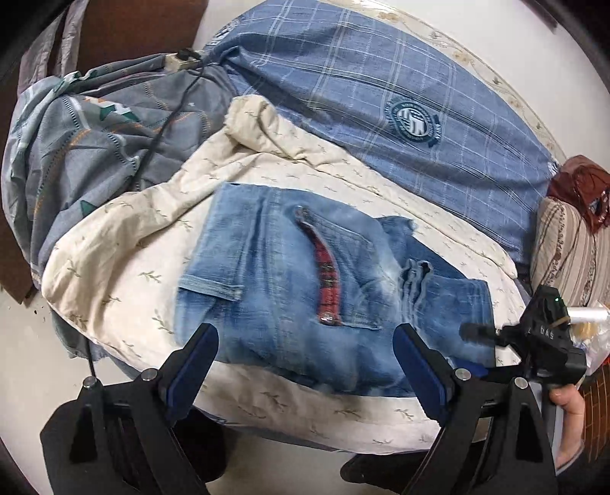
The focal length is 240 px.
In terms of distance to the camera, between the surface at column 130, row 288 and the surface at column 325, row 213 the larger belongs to the surface at column 325, row 213.
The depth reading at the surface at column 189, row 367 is 0.08m.
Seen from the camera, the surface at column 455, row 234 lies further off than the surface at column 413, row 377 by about 0.36m.
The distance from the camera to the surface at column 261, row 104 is 0.34m.
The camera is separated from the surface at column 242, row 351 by 0.15m.
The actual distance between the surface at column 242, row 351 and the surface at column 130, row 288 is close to 0.13m.
